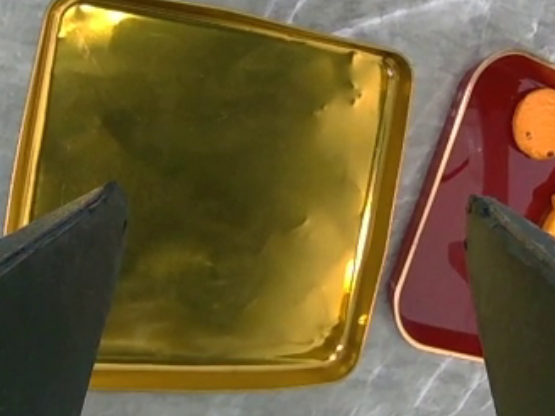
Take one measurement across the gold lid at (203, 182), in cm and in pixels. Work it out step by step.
True size ≈ 18.1 cm
Endpoints: (168, 392), (232, 13)
Size in the image = √((232 - 168)² + (392 - 13)²) = 384 px
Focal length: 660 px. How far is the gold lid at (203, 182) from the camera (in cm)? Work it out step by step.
Depth = focal length × true size / size in the image = 660 × 18.1 / 384 = 31.1 cm
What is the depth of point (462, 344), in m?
0.370
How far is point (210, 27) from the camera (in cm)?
30.5
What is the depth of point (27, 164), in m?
0.283
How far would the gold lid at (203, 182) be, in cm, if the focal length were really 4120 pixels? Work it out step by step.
Depth = focal length × true size / size in the image = 4120 × 18.1 / 384 = 194.2 cm
